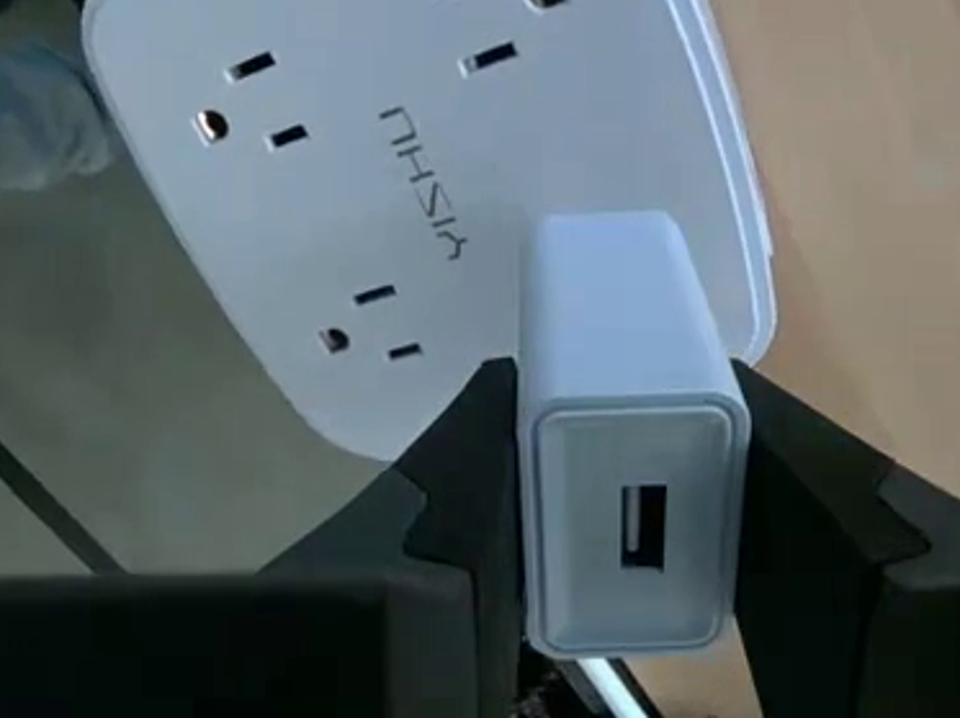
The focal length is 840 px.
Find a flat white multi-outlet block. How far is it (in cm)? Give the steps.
Pixel: (415, 153)
Edge pixels: (182, 243), (717, 29)
Apparent size = √((717 - 182)² + (243 - 29)²) = 576 px
Actual size ≈ 10.3 cm
Depth = focal length · actual size / apparent size = 840 · 10.3 / 576 = 15.0 cm
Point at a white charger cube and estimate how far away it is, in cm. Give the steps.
Pixel: (618, 433)
Edge pixels: (518, 434), (750, 434)
Apparent size = 750 - 518 = 232 px
Actual size ≈ 2.2 cm
Depth = focal length · actual size / apparent size = 840 · 2.2 / 232 = 8.0 cm
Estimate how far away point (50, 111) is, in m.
0.828
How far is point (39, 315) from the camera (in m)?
1.283
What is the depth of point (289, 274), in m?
0.156
